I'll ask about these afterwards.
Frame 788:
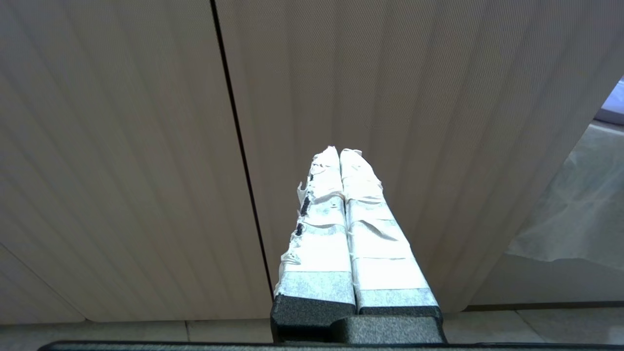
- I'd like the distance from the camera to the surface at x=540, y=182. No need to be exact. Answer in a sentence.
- I'd say 429 mm.
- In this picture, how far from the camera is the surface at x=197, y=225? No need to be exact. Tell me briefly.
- Somewhere near 465 mm.
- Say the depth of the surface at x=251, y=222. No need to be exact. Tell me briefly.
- Close to 465 mm.
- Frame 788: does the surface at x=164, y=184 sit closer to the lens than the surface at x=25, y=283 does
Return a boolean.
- True
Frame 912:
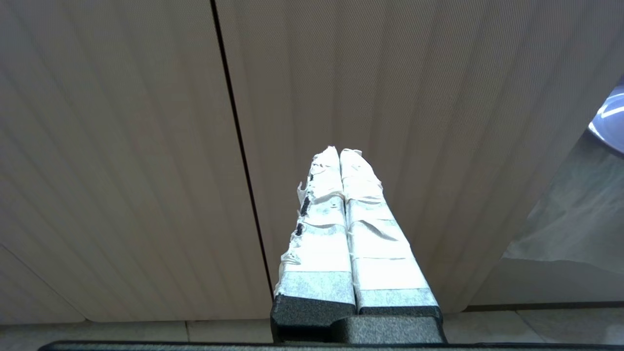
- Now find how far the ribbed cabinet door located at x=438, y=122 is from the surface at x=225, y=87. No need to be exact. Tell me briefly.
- Just about 236 mm.
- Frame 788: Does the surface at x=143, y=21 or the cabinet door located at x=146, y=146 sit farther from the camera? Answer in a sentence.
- That would be the cabinet door located at x=146, y=146.
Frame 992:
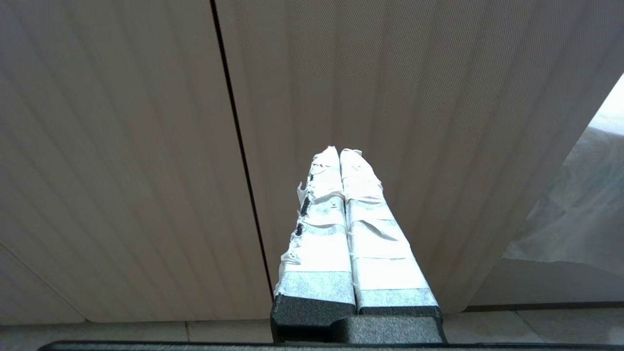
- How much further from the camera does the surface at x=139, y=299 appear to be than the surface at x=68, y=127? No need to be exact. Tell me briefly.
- by 271 mm
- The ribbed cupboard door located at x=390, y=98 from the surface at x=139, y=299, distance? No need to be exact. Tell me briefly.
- Best guess: 601 mm.
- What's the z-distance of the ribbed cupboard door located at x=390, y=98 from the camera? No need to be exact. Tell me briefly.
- 336 mm from the camera.
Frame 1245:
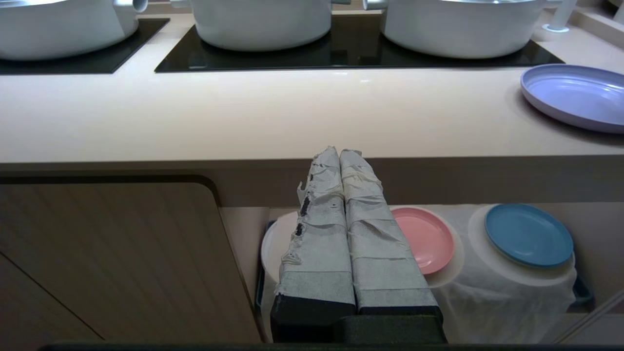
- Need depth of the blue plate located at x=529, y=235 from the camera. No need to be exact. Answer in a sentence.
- I'd estimate 814 mm.
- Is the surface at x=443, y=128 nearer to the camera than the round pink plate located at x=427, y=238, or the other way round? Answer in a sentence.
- It's the surface at x=443, y=128.
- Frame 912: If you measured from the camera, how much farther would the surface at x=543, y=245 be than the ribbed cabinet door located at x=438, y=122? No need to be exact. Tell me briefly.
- About 179 mm further away.
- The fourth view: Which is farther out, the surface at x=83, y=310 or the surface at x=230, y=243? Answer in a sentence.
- The surface at x=83, y=310 is further away.
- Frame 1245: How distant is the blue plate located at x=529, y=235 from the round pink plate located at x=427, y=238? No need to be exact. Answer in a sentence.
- My estimate is 267 mm.
